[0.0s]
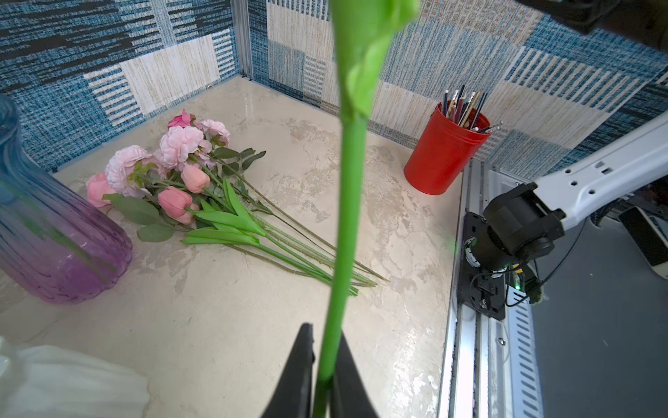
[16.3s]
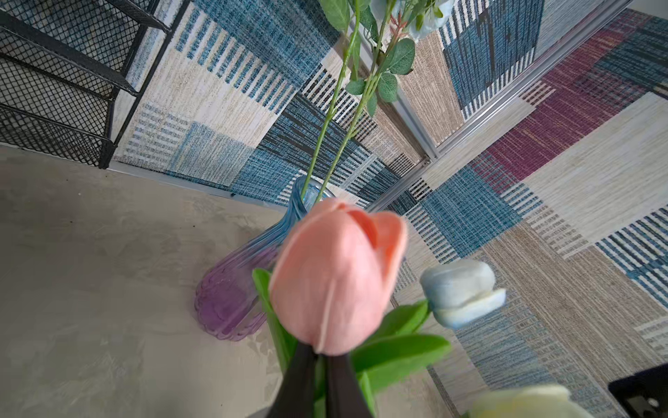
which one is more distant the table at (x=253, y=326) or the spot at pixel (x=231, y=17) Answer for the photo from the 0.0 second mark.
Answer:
The spot at pixel (x=231, y=17)
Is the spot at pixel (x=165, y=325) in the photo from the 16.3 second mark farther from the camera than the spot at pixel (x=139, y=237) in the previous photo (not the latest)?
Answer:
No
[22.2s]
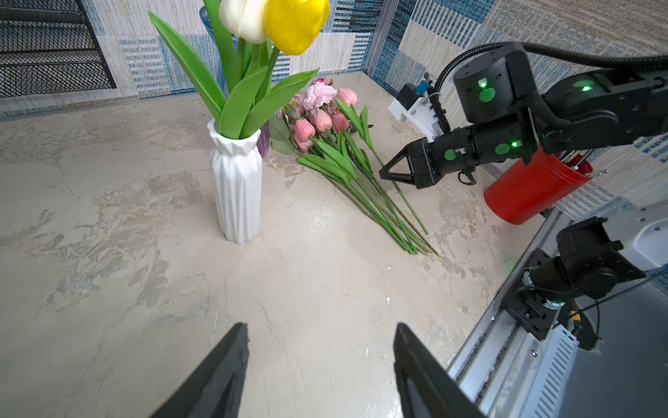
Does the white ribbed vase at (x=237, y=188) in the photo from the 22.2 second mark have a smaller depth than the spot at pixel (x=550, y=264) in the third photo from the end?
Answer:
Yes
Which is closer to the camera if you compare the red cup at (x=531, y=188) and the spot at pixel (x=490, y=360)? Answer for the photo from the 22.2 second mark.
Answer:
The spot at pixel (x=490, y=360)
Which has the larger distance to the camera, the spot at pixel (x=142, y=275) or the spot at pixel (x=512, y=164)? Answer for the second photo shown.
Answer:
The spot at pixel (x=512, y=164)
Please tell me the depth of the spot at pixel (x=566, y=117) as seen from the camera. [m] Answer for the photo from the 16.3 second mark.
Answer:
0.627 m
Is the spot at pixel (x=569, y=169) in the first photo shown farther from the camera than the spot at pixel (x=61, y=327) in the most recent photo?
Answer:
Yes
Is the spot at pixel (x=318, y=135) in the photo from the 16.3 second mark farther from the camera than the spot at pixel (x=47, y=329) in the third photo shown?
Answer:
Yes
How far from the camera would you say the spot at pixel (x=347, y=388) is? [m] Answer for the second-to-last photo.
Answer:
0.064 m
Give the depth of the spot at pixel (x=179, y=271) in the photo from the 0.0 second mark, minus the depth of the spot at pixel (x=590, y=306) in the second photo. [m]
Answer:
-0.195 m
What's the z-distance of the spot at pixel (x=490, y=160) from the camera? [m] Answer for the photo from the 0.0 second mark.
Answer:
0.621 m
